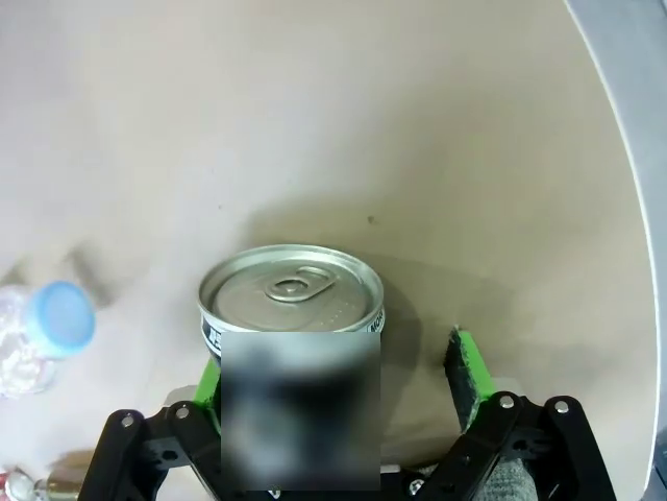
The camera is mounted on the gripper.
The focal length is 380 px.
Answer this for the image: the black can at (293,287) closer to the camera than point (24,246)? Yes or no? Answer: Yes.
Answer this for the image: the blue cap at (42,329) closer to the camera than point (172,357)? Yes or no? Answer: Yes.
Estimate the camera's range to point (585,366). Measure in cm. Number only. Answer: 15.0
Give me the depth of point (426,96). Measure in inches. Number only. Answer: 4.2
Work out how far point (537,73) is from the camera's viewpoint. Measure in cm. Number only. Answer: 9.9
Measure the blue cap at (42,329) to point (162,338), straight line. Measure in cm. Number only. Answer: 5.8
